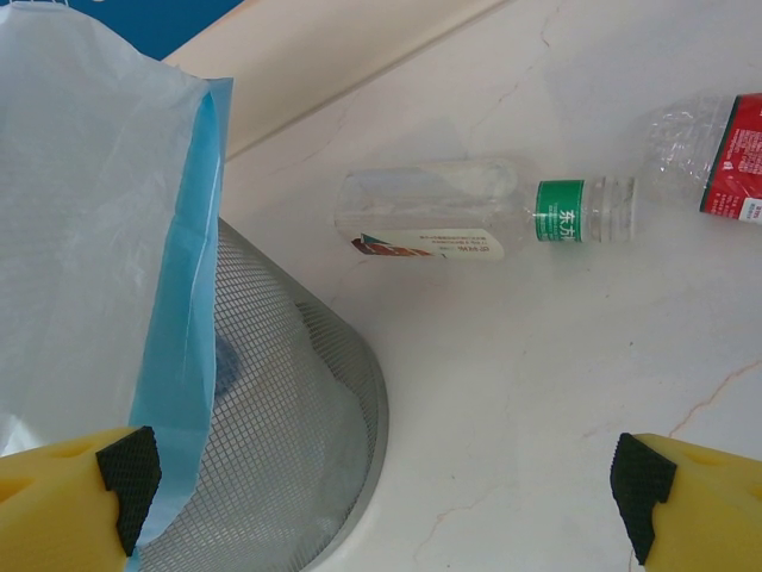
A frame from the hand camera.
After swapping the positions of the red-label bottle at pixel x=714, y=148 and the blue-edged bag liner at pixel x=108, y=215 in an editor, which side of the red-label bottle at pixel x=714, y=148 is the blue-edged bag liner at pixel x=108, y=215 on, right or left?
Answer:
right
Someone faces the lens and wants the red-label bottle at pixel x=714, y=148. Starting from the green-banded bottle at pixel x=429, y=209, which way should they reach, their left or right?
Answer:
left
Suppose the image were accidentally flipped horizontally. Would the blue-edged bag liner at pixel x=108, y=215 then show up to the right or left of the green-banded bottle at pixel x=429, y=209?
Answer:
right
Would a student be correct in claiming the camera is closer to the blue-edged bag liner at pixel x=108, y=215 than to the green-banded bottle at pixel x=429, y=209?
Answer:
yes
Should the photographer's focus distance for the blue-edged bag liner at pixel x=108, y=215 be set farther or nearer compared with that for the green-banded bottle at pixel x=429, y=209?
Answer:
nearer
